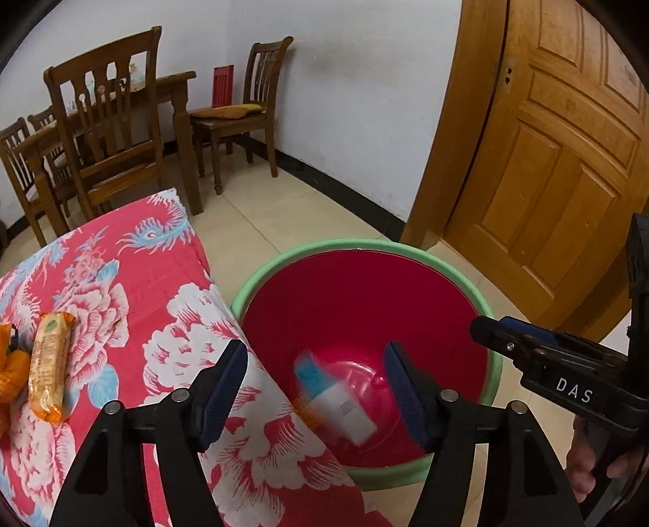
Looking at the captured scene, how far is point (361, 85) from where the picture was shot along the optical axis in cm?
93.3

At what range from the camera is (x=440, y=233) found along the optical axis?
46.72 inches

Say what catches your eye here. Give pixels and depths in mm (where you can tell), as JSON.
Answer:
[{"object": "crumpled orange wrapper", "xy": [5, 373]}, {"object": "floral red tablecloth", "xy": [131, 326], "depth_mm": 152}, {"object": "red bucket", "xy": [446, 309], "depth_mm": 265}, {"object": "tan snack packet", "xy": [49, 369]}]

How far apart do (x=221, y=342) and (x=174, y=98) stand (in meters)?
1.106

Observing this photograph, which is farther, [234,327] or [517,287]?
[517,287]

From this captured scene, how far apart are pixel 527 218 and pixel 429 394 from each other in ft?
3.839

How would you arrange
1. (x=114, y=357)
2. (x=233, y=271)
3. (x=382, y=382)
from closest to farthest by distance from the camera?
(x=114, y=357) < (x=382, y=382) < (x=233, y=271)

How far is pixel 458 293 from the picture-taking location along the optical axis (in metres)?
0.244

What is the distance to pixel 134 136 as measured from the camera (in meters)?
0.666

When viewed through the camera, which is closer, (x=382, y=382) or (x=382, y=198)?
(x=382, y=382)

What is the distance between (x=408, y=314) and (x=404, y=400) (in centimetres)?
25.5

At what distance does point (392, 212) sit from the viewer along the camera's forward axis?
1.149m

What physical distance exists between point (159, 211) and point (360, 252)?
0.258m

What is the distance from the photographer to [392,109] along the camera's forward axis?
0.895 m

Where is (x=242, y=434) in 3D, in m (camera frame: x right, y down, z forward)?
(-0.046, 0.096, 0.115)

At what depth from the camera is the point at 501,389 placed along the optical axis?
668mm

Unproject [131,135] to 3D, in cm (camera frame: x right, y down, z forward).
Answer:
(-67.1, -46.9, 61.4)

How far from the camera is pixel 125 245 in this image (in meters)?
0.218
